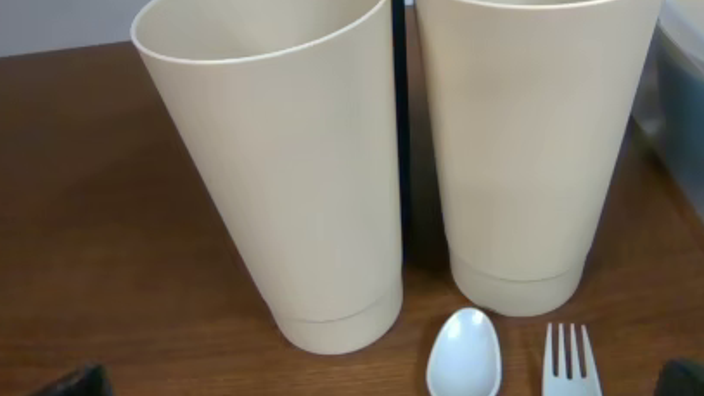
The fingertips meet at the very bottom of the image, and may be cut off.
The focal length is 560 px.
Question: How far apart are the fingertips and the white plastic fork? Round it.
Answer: 18 cm

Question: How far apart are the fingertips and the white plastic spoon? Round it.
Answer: 17 cm

